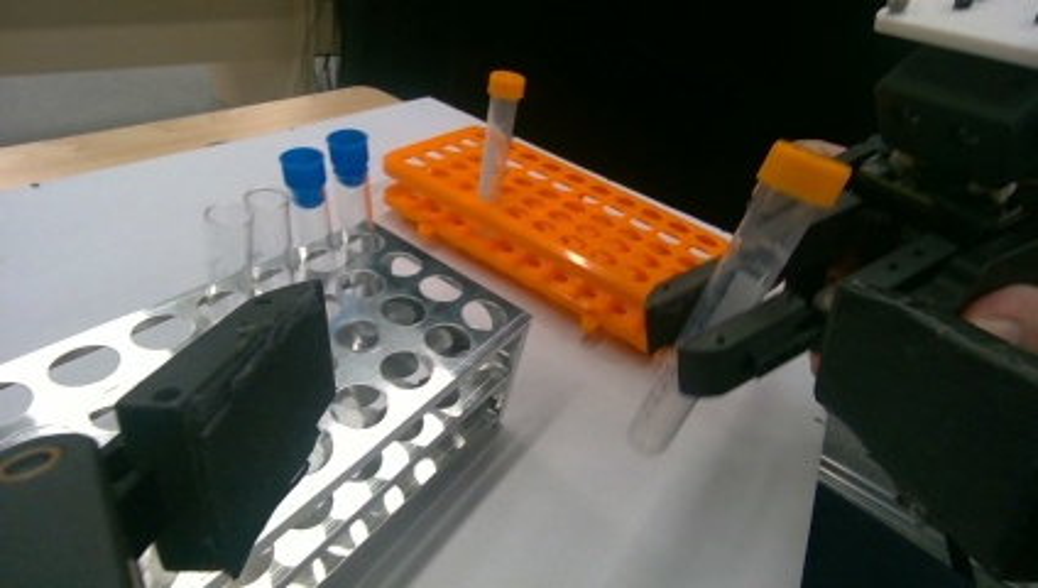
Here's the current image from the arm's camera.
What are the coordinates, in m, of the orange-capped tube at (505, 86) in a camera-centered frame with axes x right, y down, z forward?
-0.008, -0.123, 0.314
